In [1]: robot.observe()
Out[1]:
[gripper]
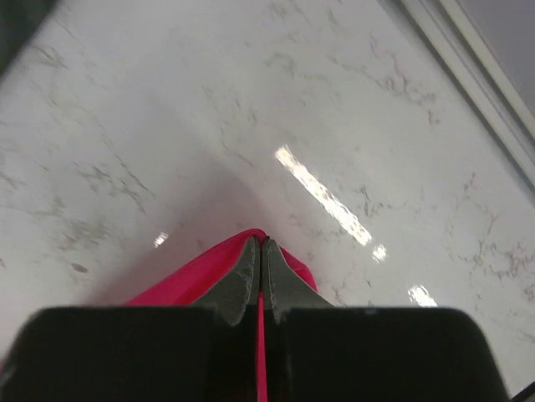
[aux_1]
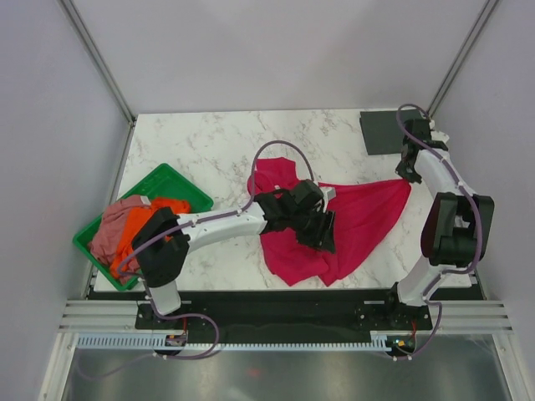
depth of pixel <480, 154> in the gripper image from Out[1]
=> approximately 239 mm
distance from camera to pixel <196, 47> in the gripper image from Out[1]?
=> approximately 208 mm
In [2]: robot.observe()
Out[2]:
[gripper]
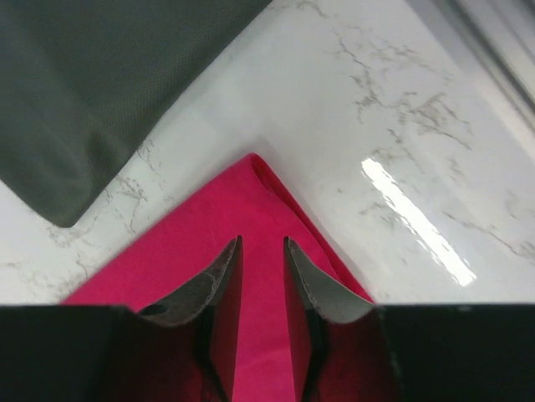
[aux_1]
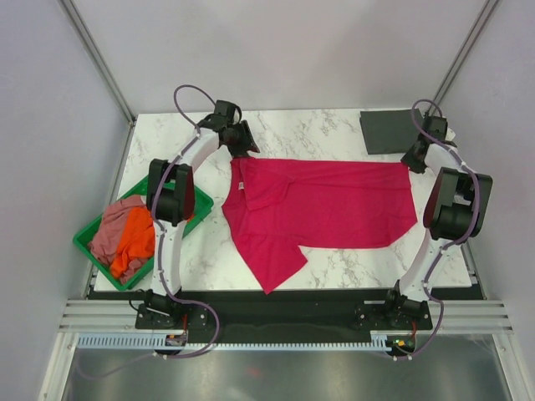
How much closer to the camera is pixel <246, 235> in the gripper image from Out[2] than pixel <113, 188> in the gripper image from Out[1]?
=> 36 mm
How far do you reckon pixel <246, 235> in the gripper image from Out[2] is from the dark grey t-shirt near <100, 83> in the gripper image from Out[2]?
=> approximately 111 mm
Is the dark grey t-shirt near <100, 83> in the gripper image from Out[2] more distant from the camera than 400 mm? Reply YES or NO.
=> NO
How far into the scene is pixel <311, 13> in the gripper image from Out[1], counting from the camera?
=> approximately 208 mm
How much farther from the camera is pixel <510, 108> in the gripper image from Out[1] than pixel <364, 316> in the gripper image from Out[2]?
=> 196 mm
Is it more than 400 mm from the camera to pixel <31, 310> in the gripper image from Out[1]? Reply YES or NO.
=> NO
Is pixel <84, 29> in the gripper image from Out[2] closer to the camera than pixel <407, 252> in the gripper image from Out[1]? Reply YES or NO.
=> YES
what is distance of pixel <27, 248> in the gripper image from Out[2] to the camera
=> approximately 230 mm
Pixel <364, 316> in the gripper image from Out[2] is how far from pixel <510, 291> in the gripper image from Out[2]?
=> approximately 184 mm
